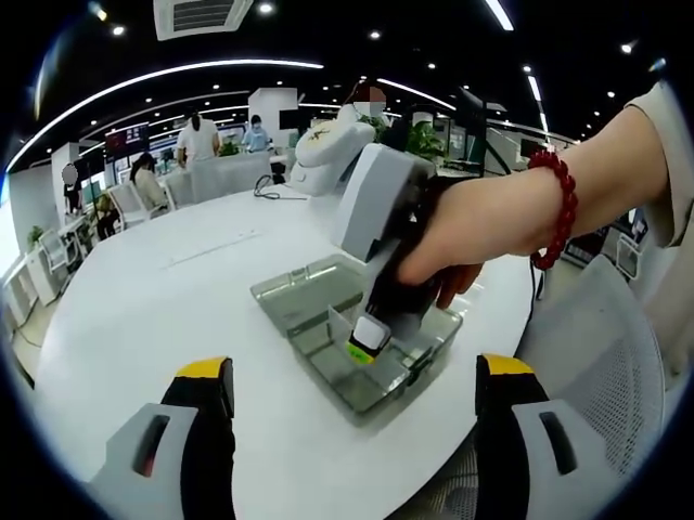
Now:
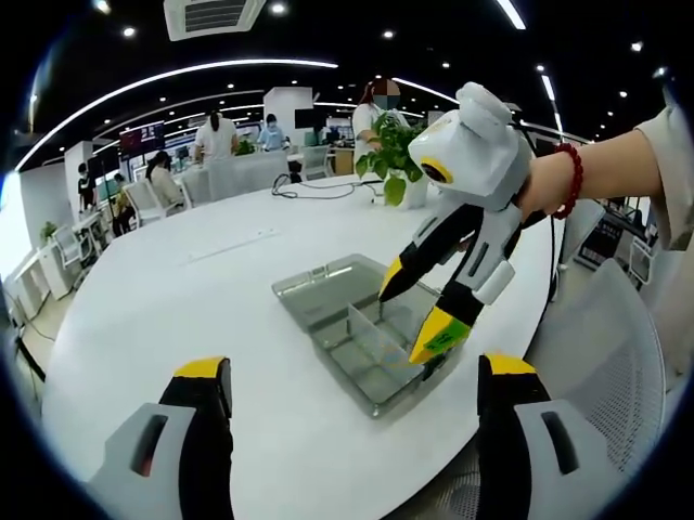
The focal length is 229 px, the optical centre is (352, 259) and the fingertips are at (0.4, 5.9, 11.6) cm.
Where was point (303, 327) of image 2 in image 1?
[282, 332]
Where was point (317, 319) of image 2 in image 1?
[296, 323]
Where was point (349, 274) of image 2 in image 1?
[331, 275]
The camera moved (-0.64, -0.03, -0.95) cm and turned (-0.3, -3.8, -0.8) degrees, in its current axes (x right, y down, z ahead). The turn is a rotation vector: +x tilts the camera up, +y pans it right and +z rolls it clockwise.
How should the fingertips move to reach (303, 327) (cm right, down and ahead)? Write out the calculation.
Same point in image 1: (282, 332)
Lens distortion: small
Corrected for the turn = (282, 332) rotated by (0.3, 3.8, 0.8) degrees = (297, 329)
Parallax in x = 297 - 303 = -6 px, too small to triangulate
Depth: about 24.5 cm
Right of the camera: about -5.6 cm
Down from the camera: about 7.7 cm
Offset = (right, down, depth) - fingertips = (-5.6, 7.7, 24.5) - (0.4, 5.9, 11.6) = (-6.0, 1.8, 12.9) cm
Between the fingers? no
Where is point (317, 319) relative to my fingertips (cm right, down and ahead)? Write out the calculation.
Same point in image 1: (296, 323)
Lens distortion: small
Corrected for the turn = (296, 323) rotated by (0.3, 3.8, 0.8) degrees = (311, 320)
Parallax in x = 311 - 317 = -6 px, too small to triangulate
Depth: about 26.7 cm
Right of the camera: about -4.3 cm
Down from the camera: about 7.2 cm
Offset = (right, down, depth) - fingertips = (-4.3, 7.2, 26.7) - (0.4, 5.9, 11.6) = (-4.7, 1.3, 15.1) cm
Between the fingers? no
